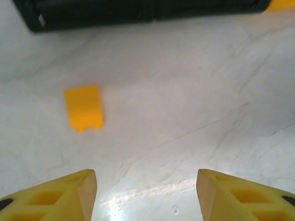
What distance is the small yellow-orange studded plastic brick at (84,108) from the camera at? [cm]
Approx. 17.4 cm

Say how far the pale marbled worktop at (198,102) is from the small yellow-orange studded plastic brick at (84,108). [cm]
Approx. 13.1 cm

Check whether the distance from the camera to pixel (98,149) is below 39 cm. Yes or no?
Yes

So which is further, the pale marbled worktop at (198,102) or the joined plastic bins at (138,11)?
The pale marbled worktop

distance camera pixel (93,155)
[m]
Approx. 0.207 m

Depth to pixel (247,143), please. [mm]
Approx. 228 mm

